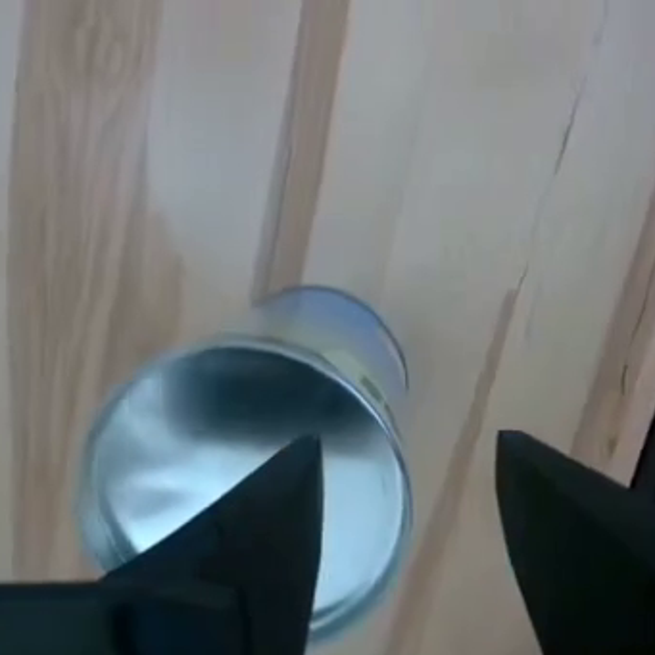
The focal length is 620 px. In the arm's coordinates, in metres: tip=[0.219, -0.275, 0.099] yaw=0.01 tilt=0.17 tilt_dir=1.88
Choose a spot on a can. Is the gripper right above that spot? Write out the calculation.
Can: pixel (294, 375)
Going straight down, the gripper lands at: (406, 451)
Error right in the picture ≈ -0.020 m
Error up in the picture ≈ 0.013 m
Picture right, in the arm's axes = (cos(yaw), sin(yaw)) = (cos(0.01), sin(0.01)) = (1.000, 0.010)
Picture up, in the arm's axes = (-sin(yaw), cos(yaw)) = (-0.010, 1.000)
Move = error right × picture right + error up × picture up = -0.020 × (1.000, 0.010) + 0.013 × (-0.010, 1.000) = (-0.020, 0.013) m
Target = tip + move = (0.219, -0.275) + (-0.020, 0.013) = (0.199, -0.262) m
Distance to move = √((-0.020)² + 0.013²) = 0.024 m
Lined up (within 0.02 m)? 0.024 ≥ 0.02, so no
